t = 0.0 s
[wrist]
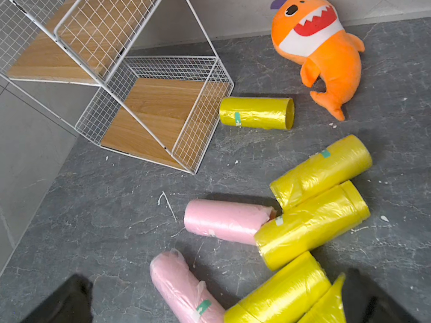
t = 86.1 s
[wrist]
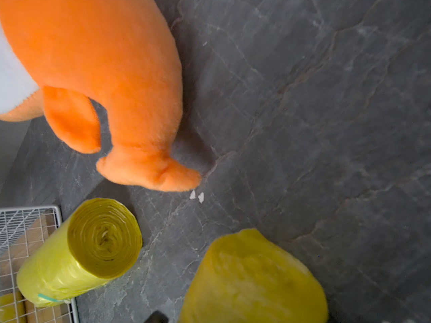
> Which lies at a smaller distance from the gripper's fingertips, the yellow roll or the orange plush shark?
yellow roll
